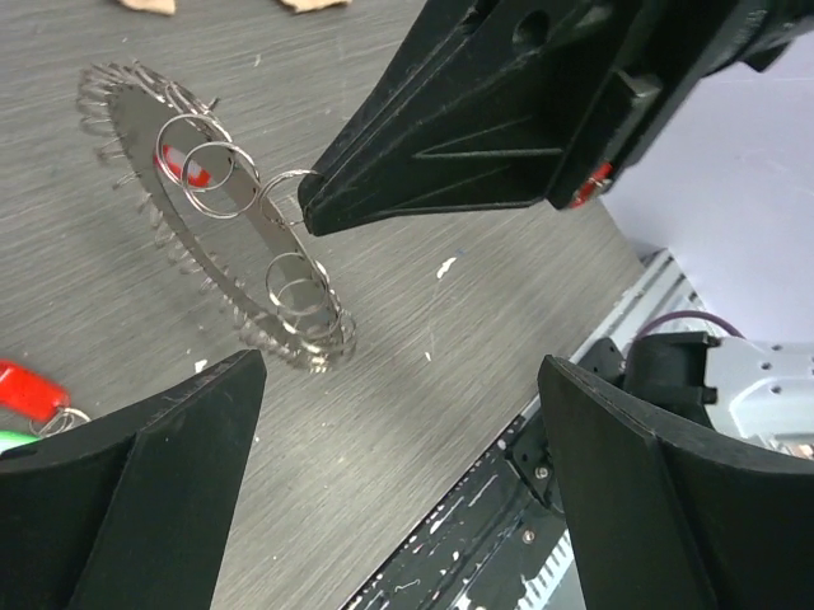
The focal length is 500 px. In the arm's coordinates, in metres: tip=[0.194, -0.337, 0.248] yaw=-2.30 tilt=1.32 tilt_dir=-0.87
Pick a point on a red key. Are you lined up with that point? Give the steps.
Red key: at (29, 394)
Going straight down, the gripper lands at: (232, 446)
Offset right in the image ~ -0.117 m
Offset up in the image ~ 0.019 m
Image right, in the arm's axes = (cos(yaw), sin(yaw)) = (cos(-2.30), sin(-2.30)) = (-0.666, -0.746)
Image up, in the arm's axes = (-sin(yaw), cos(yaw)) = (0.746, -0.666)
Move = offset right * image right + offset up * image up = -0.117 * (-0.666, -0.746) + 0.019 * (0.746, -0.666) = (0.092, 0.075) m
Target = tip + move = (0.194, -0.337) + (0.092, 0.075) = (0.286, -0.262) m
Distance to move = sqrt(0.092**2 + 0.075**2) = 0.119 m
Lined up (within 0.02 m)? 0.119 >= 0.02, so no
